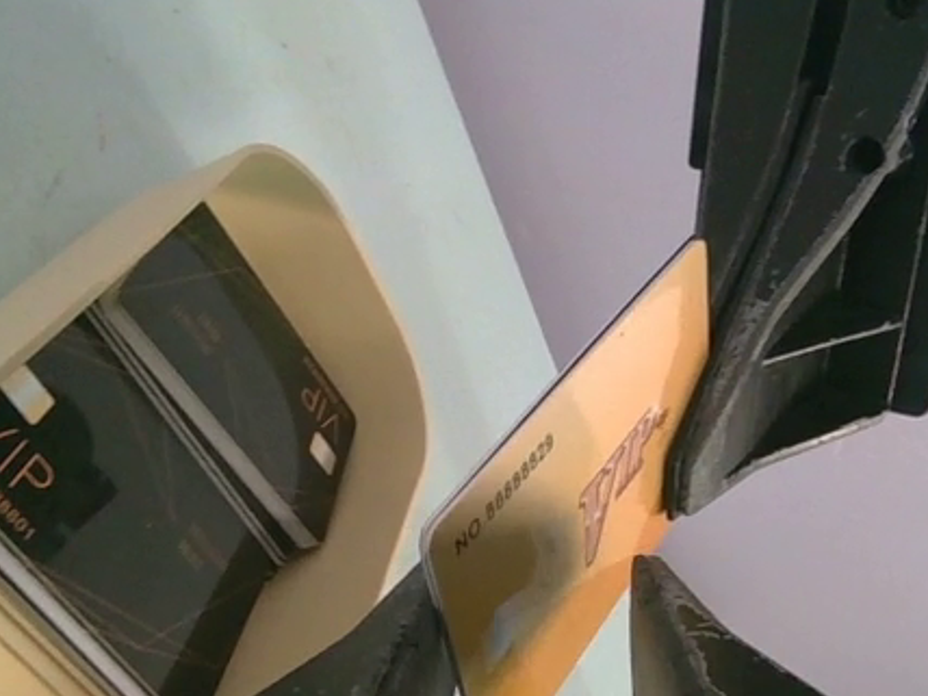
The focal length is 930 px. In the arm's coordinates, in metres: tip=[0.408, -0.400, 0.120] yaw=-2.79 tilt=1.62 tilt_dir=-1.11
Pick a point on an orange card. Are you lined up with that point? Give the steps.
Orange card: pixel (536, 534)
Where the gripper would land if lowered vertically: (541, 572)
Error right in the picture ≈ -0.011 m
Error up in the picture ≈ -0.002 m
Picture right, in the arm's axes = (cos(yaw), sin(yaw)) = (cos(-2.79), sin(-2.79)) = (-0.939, -0.344)
Picture up, in the arm's axes = (-sin(yaw), cos(yaw)) = (0.344, -0.939)
Move = error right × picture right + error up × picture up = -0.011 × (-0.939, -0.344) + (-0.002) × (0.344, -0.939) = (0.010, 0.006) m
Target = tip + move = (0.408, -0.400) + (0.010, 0.006) = (0.418, -0.394) m
Length of the move = √(0.010² + 0.006²) = 0.012 m
Lined up (within 0.02 m)? 0.012 < 0.02, so yes
